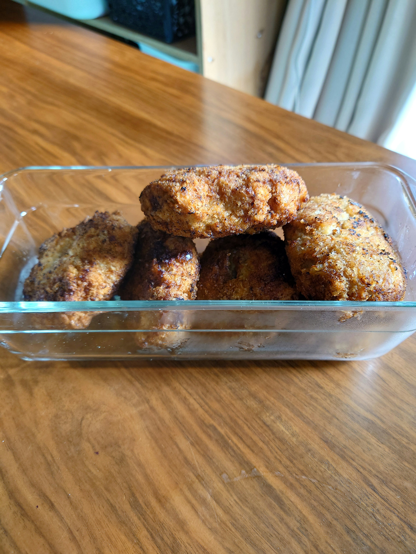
Operator: What depth would a depth sensor at the camera report for the breaded patty at (223, 200)? Use a full sentence.
Robot: The breaded patty at (223, 200) lies at roughly 273 mm from the camera.
Operator: Along the viewing direction, how far away is the spot at (290, 286)? Tell me briefly.
Robot: The depth of the spot at (290, 286) is 296 mm.
Operator: Tell me the distance between the camera and the spot at (212, 464). Use a full sentence.
Robot: The spot at (212, 464) has a depth from the camera of 262 mm.
Operator: what is distance of the spot at (20, 444) to the camera
Use a full sentence.
Robot: The distance from the camera to the spot at (20, 444) comes out to 269 mm.
Operator: Give me the direct distance from the breaded patty at (223, 200) to the spot at (20, 444). Use a full sentence.
Robot: The 3D distance between the breaded patty at (223, 200) and the spot at (20, 444) comes to 165 mm.
Operator: Give the depth of the spot at (2, 434) relative to the camera. Use a full sentence.
Robot: The range from the camera to the spot at (2, 434) is 272 mm.
